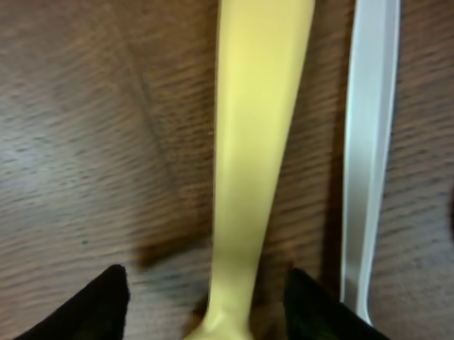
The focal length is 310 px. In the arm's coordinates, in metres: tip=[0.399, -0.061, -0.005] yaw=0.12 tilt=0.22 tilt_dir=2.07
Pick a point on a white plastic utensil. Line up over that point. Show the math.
White plastic utensil: pixel (373, 67)
Going straight down, the gripper lands at: (204, 280)
Error right in the picture ~ 0.045 m
Error up in the picture ~ 0.064 m
Picture right, in the arm's axes = (cos(yaw), sin(yaw)) = (cos(0.12), sin(0.12)) = (0.993, 0.120)
Picture up, in the arm's axes = (-sin(yaw), cos(yaw)) = (-0.120, 0.993)
Move = error right * picture right + error up * picture up = 0.045 * (0.993, 0.120) + 0.064 * (-0.120, 0.993) = (0.037, 0.069) m
Target = tip + move = (0.399, -0.061) + (0.037, 0.069) = (0.436, 0.008) m
Length of the move = sqrt(0.037**2 + 0.069**2) = 0.078 m
Lined up before moving (within 0.02 m)? 0.078 >= 0.02, so no
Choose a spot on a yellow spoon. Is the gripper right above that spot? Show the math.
Yellow spoon: pixel (263, 25)
Going straight down, the gripper lands at: (204, 280)
Error right in the picture ~ 0.014 m
Error up in the picture ~ 0.074 m
Picture right, in the arm's axes = (cos(yaw), sin(yaw)) = (cos(0.12), sin(0.12)) = (0.993, 0.120)
Picture up, in the arm's axes = (-sin(yaw), cos(yaw)) = (-0.120, 0.993)
Move = error right * picture right + error up * picture up = 0.014 * (0.993, 0.120) + 0.074 * (-0.120, 0.993) = (0.005, 0.075) m
Target = tip + move = (0.399, -0.061) + (0.005, 0.075) = (0.404, 0.014) m
Length of the move = sqrt(0.005**2 + 0.075**2) = 0.075 m
Lined up (within 0.02 m)? 0.075 >= 0.02, so no
